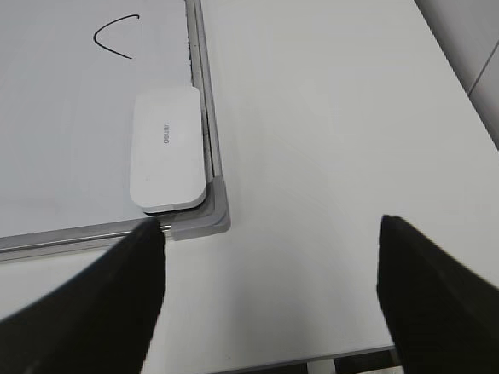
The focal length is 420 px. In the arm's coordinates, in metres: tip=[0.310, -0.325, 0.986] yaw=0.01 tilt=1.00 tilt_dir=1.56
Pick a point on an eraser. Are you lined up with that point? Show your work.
Eraser: at (169, 147)
Going straight down, the gripper lands at: (256, 357)
Offset right in the image ≈ -0.075 m
Offset up in the image ≈ 0.162 m
Image right, in the arm's axes = (cos(yaw), sin(yaw)) = (cos(0.01), sin(0.01)) = (1.000, 0.010)
Image up, in the arm's axes = (-sin(yaw), cos(yaw)) = (-0.010, 1.000)
Move = offset right × image right + offset up × image up = -0.075 × (1.000, 0.010) + 0.162 × (-0.010, 1.000) = (-0.077, 0.161) m
Target = tip + move = (0.310, -0.325) + (-0.077, 0.161) = (0.233, -0.164) m
Length of the move = √((-0.077)² + 0.161²) = 0.178 m
Lined up (within 0.02 m)? 0.178 ≥ 0.02, so no
